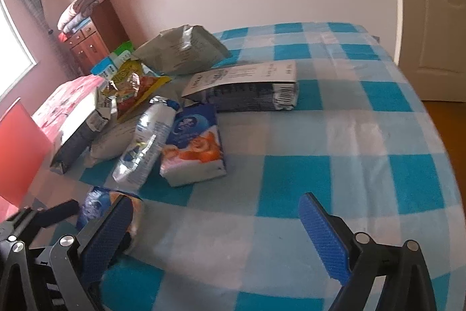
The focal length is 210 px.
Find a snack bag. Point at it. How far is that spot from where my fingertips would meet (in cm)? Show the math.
Where the fingertips would meet: pixel (219, 195), depth ≈ 12.9 cm
Snack bag: pixel (192, 154), depth ≈ 16.5 cm
Forward = object depth - fingertip depth = 16.5 - 12.9 = 3.6 cm
Right of the fingertips ≈ -2.1 cm
Down from the fingertips ≈ -2.4 cm
Straight-line distance = √(forward² + right² + down²) = √(3.6² + (-2.1)² + (-2.4)²) = 4.8 cm
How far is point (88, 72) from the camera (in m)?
2.209
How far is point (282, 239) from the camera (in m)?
0.125
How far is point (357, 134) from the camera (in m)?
0.158
